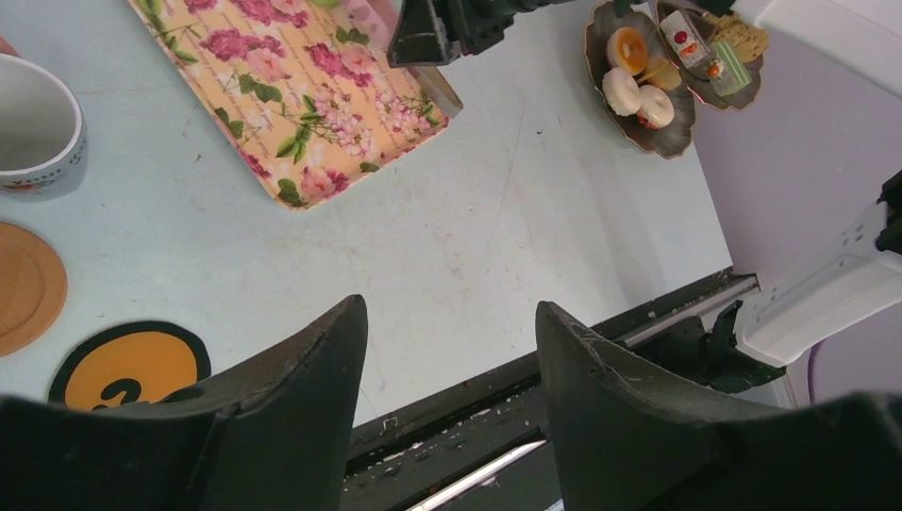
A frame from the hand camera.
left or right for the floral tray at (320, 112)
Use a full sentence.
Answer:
In this image, the floral tray at (320, 112) sits on the gripper's left.
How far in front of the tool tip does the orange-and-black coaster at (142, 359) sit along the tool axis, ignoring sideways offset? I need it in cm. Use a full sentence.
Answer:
Along where the gripper points, the separation between its tips and the orange-and-black coaster at (142, 359) is 6.6cm.
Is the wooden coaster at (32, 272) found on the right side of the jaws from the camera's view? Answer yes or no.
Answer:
No
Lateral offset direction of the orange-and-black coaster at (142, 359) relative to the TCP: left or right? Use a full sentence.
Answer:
The side of the gripper that the orange-and-black coaster at (142, 359) is on is the left.
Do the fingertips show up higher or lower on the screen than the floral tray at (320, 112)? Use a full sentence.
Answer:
The fingertips are lower in the 2D image.
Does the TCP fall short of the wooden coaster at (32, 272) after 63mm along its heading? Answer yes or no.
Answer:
Yes
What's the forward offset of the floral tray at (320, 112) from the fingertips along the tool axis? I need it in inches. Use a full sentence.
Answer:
Along the tool axis, the floral tray at (320, 112) sits beyond the tool tip by 11.5in.
